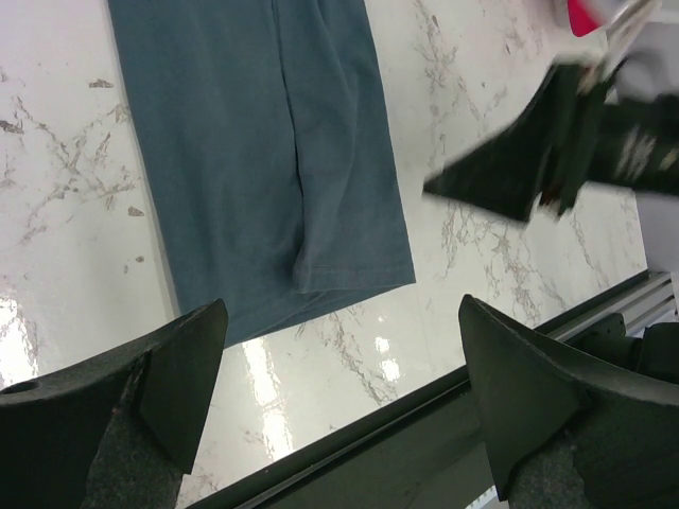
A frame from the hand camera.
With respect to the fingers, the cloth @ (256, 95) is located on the left.
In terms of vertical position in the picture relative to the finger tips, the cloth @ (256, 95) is further up.
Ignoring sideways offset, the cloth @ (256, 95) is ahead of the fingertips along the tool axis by 24 cm.
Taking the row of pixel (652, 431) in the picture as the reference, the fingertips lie above it.
